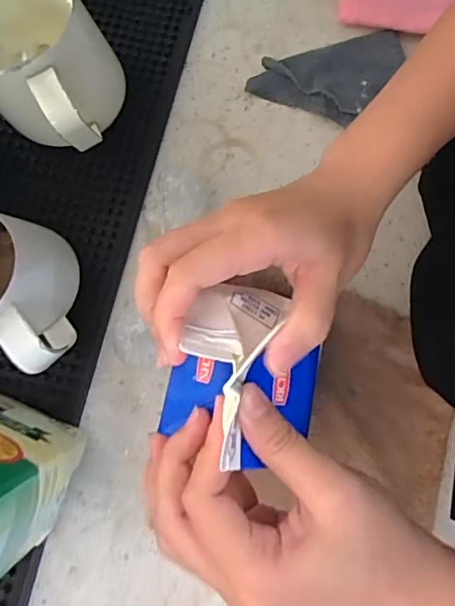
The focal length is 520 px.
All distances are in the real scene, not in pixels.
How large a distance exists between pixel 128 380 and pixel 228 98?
0.706 ft

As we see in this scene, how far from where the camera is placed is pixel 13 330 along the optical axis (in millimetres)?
295

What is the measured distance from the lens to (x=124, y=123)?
0.375 meters

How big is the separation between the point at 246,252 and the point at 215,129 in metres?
0.196

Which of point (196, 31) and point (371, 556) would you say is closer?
point (371, 556)

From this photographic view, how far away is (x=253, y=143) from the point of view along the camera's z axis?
38.0cm

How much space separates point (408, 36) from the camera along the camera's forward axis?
36.4cm

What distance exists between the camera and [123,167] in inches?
14.84

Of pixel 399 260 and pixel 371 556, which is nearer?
pixel 371 556

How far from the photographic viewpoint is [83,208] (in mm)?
379

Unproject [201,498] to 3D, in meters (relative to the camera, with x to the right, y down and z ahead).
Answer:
(-0.008, 0.068, 0.228)

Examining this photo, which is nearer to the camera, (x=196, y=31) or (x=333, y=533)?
(x=333, y=533)

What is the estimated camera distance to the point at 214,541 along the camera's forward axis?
9.01 inches

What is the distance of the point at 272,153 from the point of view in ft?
1.241

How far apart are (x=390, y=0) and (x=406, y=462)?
1.082 ft

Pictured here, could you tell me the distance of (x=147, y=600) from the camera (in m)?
0.369

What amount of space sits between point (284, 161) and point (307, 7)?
13.5cm

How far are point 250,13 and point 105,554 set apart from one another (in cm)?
38.9

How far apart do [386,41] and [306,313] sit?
27.3cm

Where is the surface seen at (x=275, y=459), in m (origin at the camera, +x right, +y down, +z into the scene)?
(0.021, 0.057, 0.233)

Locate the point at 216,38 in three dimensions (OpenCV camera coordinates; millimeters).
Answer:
(-9, -215, 383)
